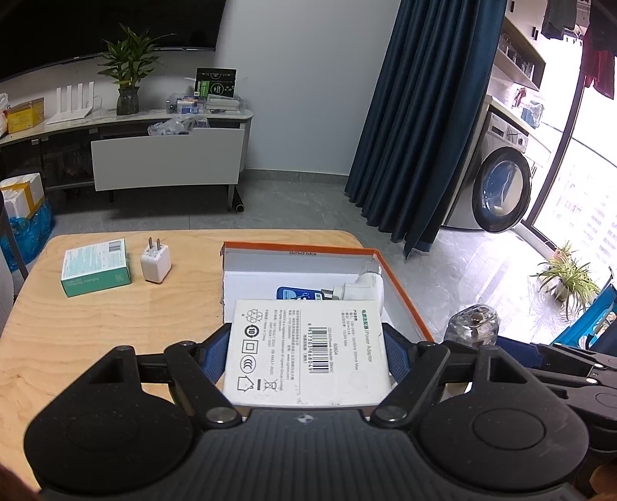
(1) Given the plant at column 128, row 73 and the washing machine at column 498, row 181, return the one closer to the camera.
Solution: plant
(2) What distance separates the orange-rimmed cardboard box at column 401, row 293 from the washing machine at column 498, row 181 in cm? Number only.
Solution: 151.1
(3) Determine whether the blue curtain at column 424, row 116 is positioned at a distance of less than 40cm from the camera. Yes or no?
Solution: No
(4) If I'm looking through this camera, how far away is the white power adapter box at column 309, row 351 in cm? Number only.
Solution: 12.3
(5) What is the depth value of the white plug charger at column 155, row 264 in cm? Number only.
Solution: 32.7
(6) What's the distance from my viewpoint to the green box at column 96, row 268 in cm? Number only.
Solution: 29.8
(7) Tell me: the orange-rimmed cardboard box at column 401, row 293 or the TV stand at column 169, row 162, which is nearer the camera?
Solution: orange-rimmed cardboard box
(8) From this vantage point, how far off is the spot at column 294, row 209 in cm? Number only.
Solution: 145.5
